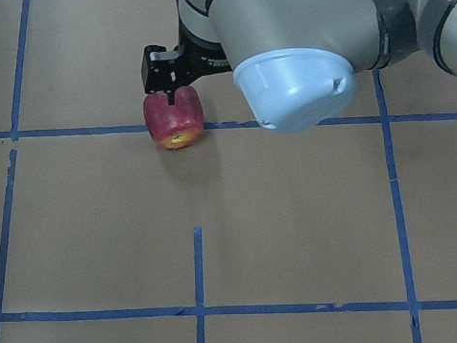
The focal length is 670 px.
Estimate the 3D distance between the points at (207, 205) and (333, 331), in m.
0.211
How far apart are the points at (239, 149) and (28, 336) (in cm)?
34.6
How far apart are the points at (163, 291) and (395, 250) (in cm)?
28.3
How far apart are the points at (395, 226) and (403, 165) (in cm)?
8.2
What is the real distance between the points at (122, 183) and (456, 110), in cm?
44.7
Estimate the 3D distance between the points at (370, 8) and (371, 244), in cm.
42.0
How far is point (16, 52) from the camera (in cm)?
94.5
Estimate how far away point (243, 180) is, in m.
0.848
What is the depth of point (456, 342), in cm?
75.5
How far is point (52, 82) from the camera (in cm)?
92.5
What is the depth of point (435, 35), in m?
0.452
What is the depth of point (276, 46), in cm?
45.4
